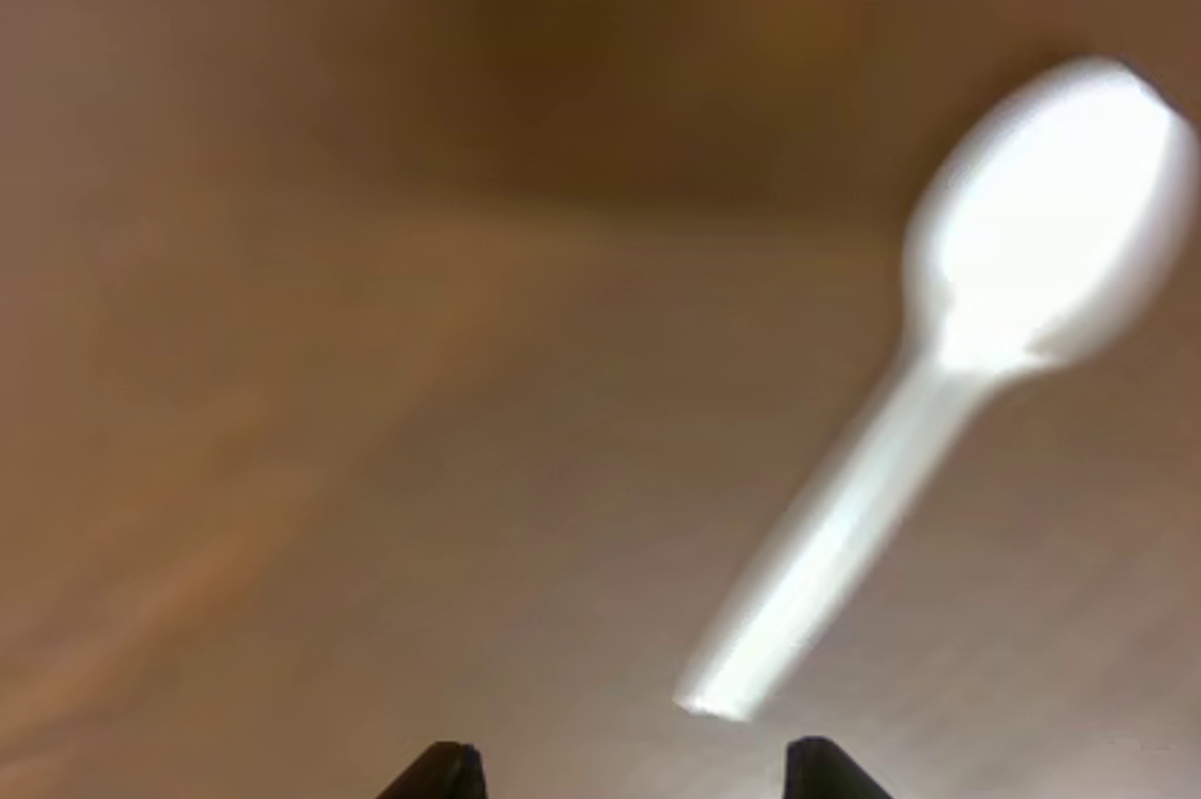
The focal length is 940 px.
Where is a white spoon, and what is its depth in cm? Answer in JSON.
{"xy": [1058, 205], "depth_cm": 21.0}
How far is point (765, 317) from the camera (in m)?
0.224
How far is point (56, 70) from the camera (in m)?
0.253
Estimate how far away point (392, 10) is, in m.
0.234
